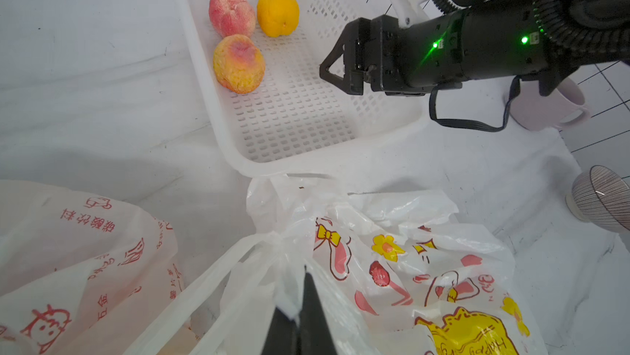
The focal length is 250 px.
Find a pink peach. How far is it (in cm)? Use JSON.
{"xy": [232, 15], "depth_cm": 35.0}
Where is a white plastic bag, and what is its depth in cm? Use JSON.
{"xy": [66, 290], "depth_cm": 13.4}
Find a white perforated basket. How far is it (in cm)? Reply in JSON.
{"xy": [293, 126], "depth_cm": 36.3}
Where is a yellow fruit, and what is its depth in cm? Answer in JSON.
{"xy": [279, 9], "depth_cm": 37.9}
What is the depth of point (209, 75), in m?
0.236
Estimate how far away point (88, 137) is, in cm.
27.9
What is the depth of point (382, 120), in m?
0.341
